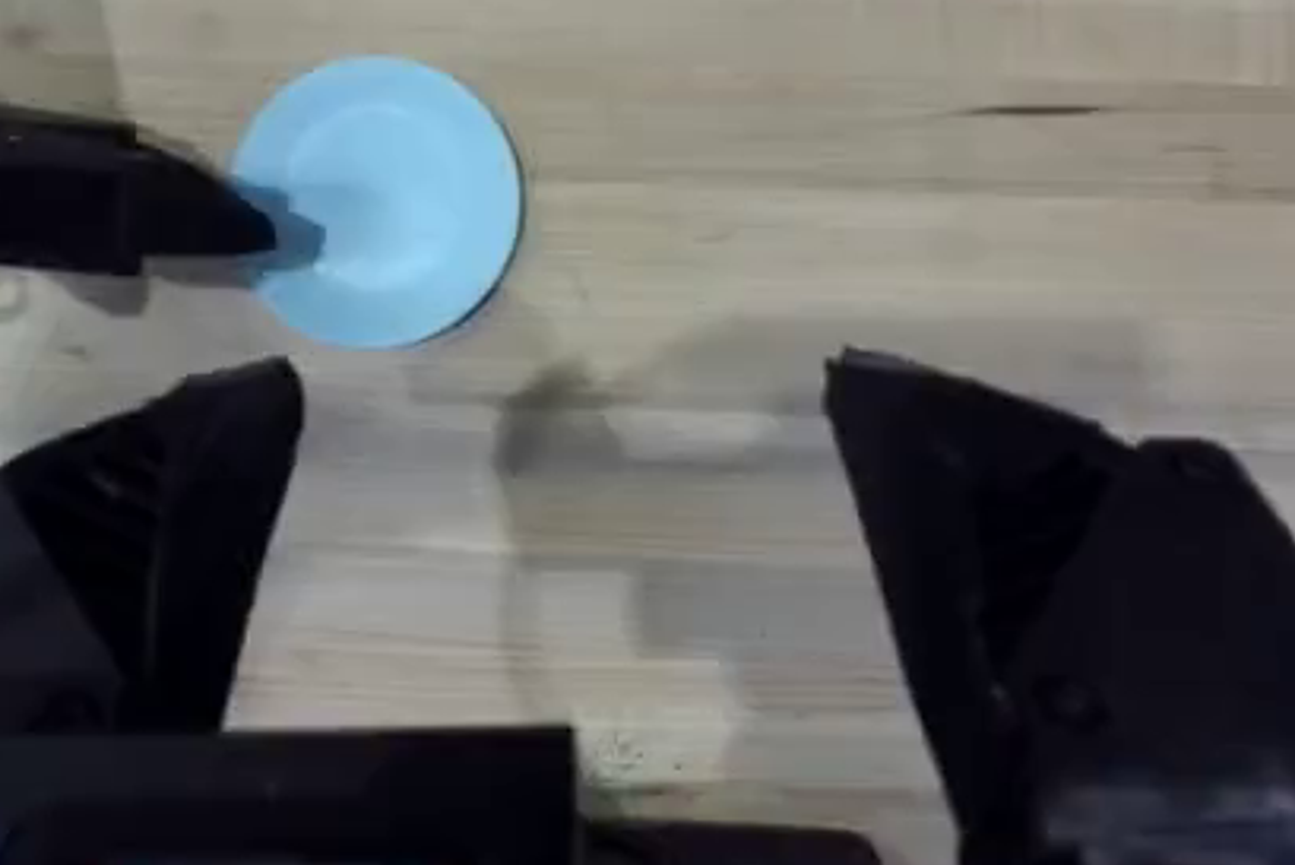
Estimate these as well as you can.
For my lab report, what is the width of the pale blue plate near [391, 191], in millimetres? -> 117
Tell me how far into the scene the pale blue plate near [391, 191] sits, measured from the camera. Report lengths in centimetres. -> 45.2
